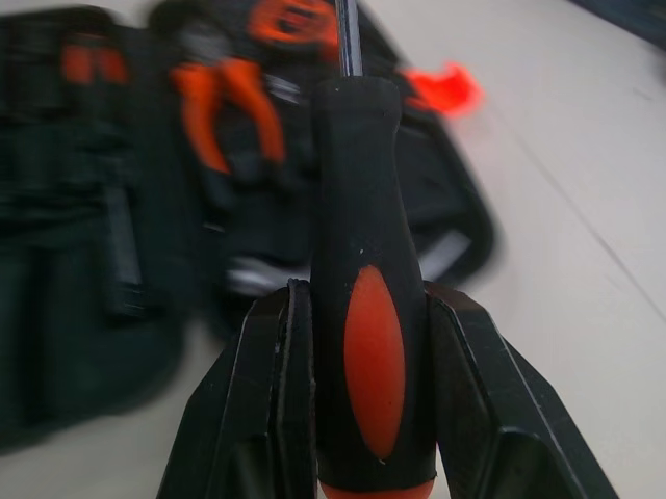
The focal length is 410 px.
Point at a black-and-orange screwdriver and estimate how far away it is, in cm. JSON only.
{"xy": [376, 420], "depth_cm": 7.2}
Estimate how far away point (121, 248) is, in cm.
17.8
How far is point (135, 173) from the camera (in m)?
0.196
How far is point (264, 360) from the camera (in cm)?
6.4
